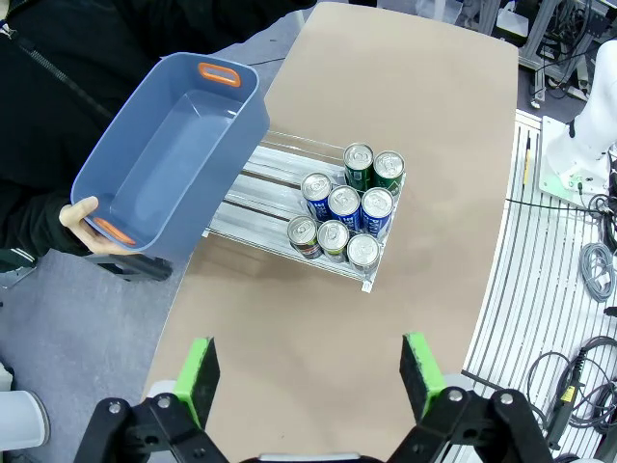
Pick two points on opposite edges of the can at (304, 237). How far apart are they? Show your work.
True size ≈ 4.4 cm
Edge pixels: (289, 240), (316, 235)
Size in pixels = sqrt((316 - 289)^2 + (240 - 235)^2) = 27 px
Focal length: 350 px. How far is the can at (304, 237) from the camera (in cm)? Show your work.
Distance from the camera = focal length * true size / size in pixels = 350 * 4.4 / 27 = 57.0 cm
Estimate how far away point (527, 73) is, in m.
1.699
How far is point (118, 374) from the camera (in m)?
1.567
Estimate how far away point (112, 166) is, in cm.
49.8
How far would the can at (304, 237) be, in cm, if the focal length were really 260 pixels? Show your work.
Distance from the camera = focal length * true size / size in pixels = 260 * 4.4 / 27 = 42.4 cm
